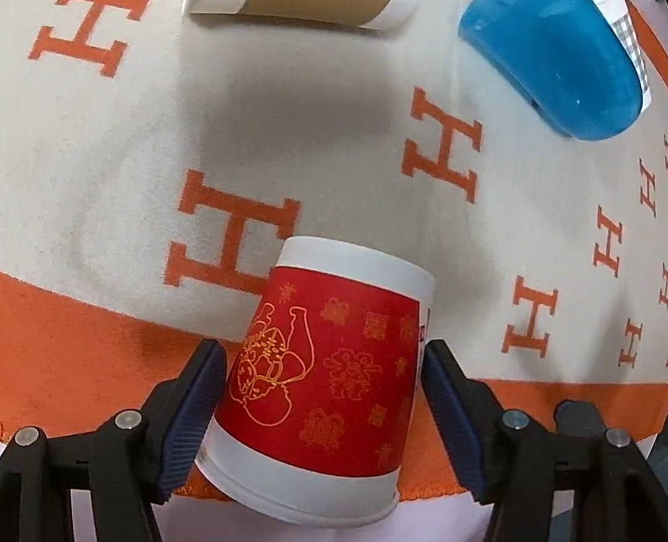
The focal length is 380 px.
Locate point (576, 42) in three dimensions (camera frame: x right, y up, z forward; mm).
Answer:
(121, 109, 130)

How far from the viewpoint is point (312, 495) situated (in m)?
0.087

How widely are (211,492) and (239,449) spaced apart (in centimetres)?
8.0

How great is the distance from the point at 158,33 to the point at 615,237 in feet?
1.096

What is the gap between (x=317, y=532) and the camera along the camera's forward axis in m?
0.167

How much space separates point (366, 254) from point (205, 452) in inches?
3.05

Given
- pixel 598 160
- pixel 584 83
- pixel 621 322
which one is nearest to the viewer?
pixel 584 83

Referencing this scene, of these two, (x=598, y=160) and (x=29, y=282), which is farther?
(x=598, y=160)

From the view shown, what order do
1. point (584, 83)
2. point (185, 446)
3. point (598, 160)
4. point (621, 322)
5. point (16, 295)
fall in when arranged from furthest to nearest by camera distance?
point (621, 322)
point (598, 160)
point (584, 83)
point (16, 295)
point (185, 446)

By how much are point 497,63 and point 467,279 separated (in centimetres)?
13.0

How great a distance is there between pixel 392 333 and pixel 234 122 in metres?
0.100

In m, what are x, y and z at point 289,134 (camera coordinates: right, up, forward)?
(-0.018, 0.056, 0.145)

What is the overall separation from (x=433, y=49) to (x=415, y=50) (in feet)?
0.040

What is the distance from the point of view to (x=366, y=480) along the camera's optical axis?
3.71 inches

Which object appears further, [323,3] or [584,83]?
[584,83]

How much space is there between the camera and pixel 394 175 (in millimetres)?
163

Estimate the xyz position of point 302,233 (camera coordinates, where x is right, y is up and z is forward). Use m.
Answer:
(-0.013, 0.015, 0.151)

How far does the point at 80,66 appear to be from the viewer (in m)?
0.110

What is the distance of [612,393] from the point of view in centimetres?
26.4

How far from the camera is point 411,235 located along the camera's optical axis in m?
0.169

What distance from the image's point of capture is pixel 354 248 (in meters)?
0.106

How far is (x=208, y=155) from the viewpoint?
5.29 inches

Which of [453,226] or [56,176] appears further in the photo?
[453,226]
